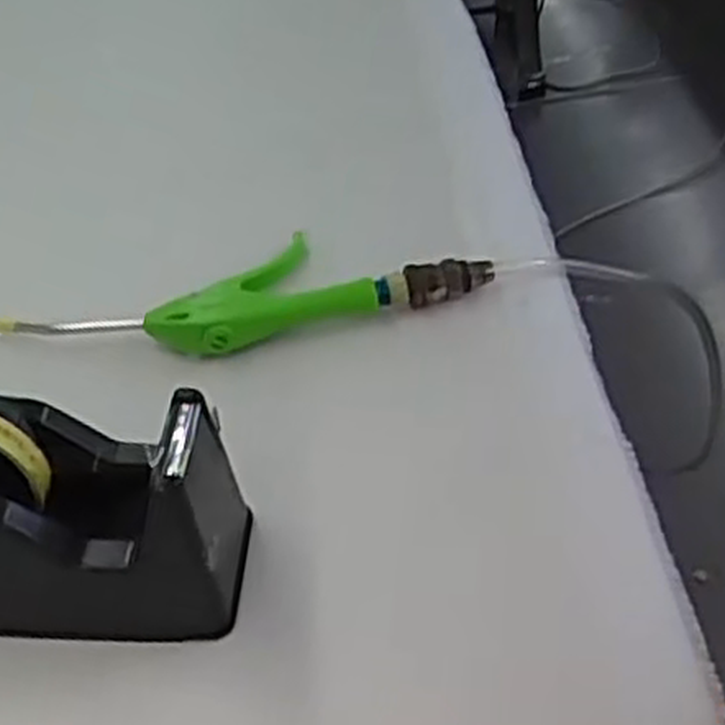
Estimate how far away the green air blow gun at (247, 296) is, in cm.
60.3
